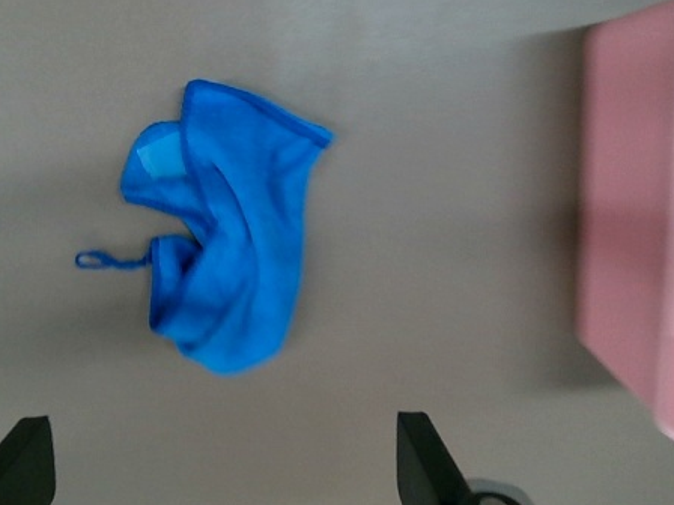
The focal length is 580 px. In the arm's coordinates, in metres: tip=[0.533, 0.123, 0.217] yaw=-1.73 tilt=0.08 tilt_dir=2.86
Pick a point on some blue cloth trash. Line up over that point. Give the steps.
Blue cloth trash: at (224, 169)
Going straight down, the gripper lands at: (245, 250)
Offset right in the image ≈ -0.011 m
Offset up in the image ≈ 0.050 m
Image right, in the arm's axes = (cos(yaw), sin(yaw)) = (cos(-1.73), sin(-1.73)) = (-0.159, -0.987)
Image up, in the arm's axes = (-sin(yaw), cos(yaw)) = (0.987, -0.159)
Move = offset right · image right + offset up · image up = -0.011 · (-0.159, -0.987) + 0.050 · (0.987, -0.159) = (0.051, 0.003) m
Target = tip + move = (0.533, 0.123) + (0.051, 0.003) = (0.584, 0.126) m
Distance to move = √(0.051² + 0.003²) = 0.051 m
Lined up to begin with (within 0.02 m)? 0.051 ≥ 0.02, so no
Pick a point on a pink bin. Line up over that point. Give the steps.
Pink bin: at (659, 292)
Going straight down, the gripper lands at: (245, 250)
Offset right in the image ≈ 0.224 m
Offset up in the image ≈ -0.014 m
Image right, in the arm's axes = (cos(yaw), sin(yaw)) = (cos(-1.73), sin(-1.73)) = (-0.159, -0.987)
Image up, in the arm's axes = (-sin(yaw), cos(yaw)) = (0.987, -0.159)
Move = offset right · image right + offset up · image up = 0.224 · (-0.159, -0.987) + (-0.014) · (0.987, -0.159) = (-0.049, -0.219) m
Target = tip + move = (0.533, 0.123) + (-0.049, -0.219) = (0.484, -0.096) m
Distance to move = √((-0.049)² + (-0.219)²) = 0.224 m
Lined up to begin with (within 0.02 m)? 0.224 ≥ 0.02, so no
